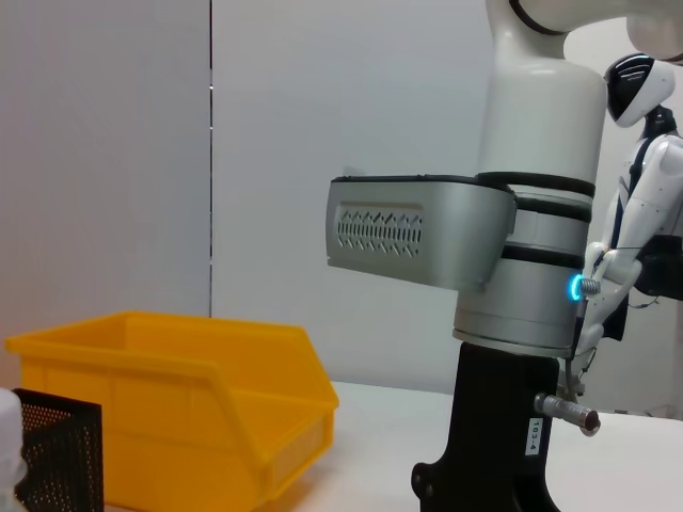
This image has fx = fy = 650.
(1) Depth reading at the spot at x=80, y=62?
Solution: 63.4 cm
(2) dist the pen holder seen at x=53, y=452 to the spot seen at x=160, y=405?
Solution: 11.0 cm
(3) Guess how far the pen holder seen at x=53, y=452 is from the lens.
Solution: 34.5 cm
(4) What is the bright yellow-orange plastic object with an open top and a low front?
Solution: It is a plastic storage bin.
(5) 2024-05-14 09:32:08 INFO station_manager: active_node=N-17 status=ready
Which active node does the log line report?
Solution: The log line reports the active node as N-17.
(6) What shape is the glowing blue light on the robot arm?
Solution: The glowing blue light is shaped like a ring.
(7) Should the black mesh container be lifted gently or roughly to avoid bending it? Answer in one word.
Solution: Gently
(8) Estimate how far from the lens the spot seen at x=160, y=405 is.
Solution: 45.1 cm
